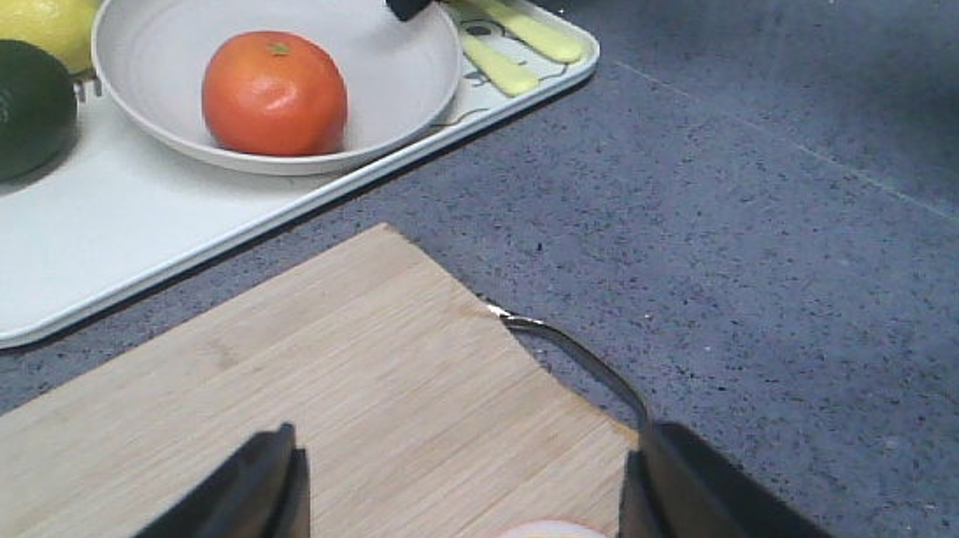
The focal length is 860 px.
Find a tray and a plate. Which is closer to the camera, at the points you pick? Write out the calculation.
Tray: pixel (13, 261), depth ≈ 41.0 cm
Plate: pixel (160, 25), depth ≈ 50.6 cm
Compare the depths: 41.0 < 50.6
Answer: tray
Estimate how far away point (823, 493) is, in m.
0.304
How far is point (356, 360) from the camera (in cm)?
33.8
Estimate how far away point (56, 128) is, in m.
0.446
